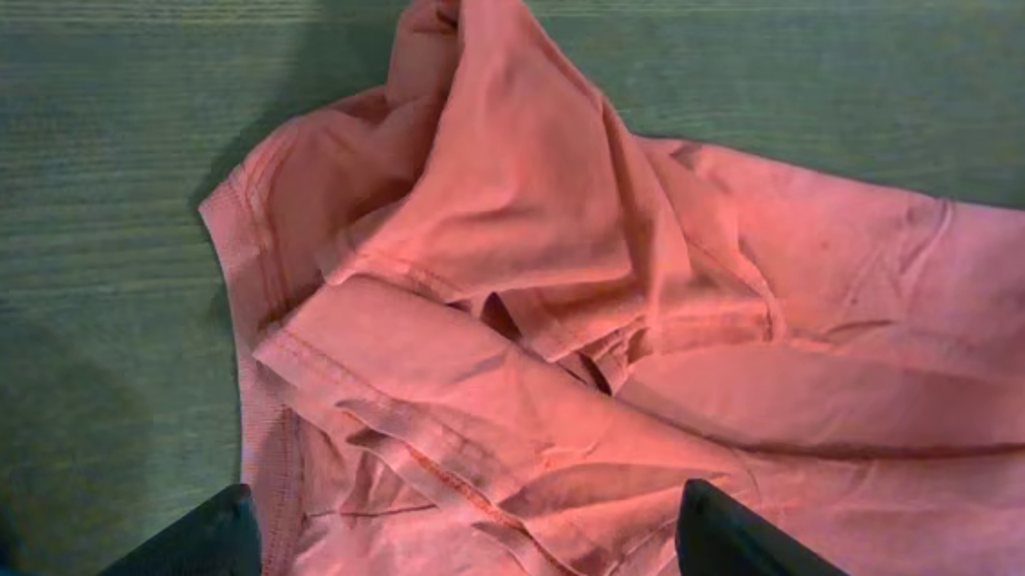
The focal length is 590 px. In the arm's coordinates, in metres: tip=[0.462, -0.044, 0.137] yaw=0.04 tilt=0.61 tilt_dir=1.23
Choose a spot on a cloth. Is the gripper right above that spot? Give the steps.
Cloth: pixel (572, 313)
Spot straight below the gripper: (383, 431)
Offset right in the picture ~ 0.073 m
Offset up in the picture ~ 0.046 m
Picture right, in the arm's axes = (cos(yaw), sin(yaw)) = (cos(0.04), sin(0.04)) = (0.999, 0.040)
Picture up, in the arm's axes = (-sin(yaw), cos(yaw)) = (-0.040, 0.999)
Move = offset right * picture right + offset up * picture up = 0.073 * (0.999, 0.040) + 0.046 * (-0.040, 0.999) = (0.071, 0.049) m
Goal = tip + move = (0.462, -0.044) + (0.071, 0.049) = (0.533, 0.005) m
Length of the move = sqrt(0.071**2 + 0.049**2) = 0.086 m
Lined up (within 0.02 m)? 0.086 >= 0.02, so no
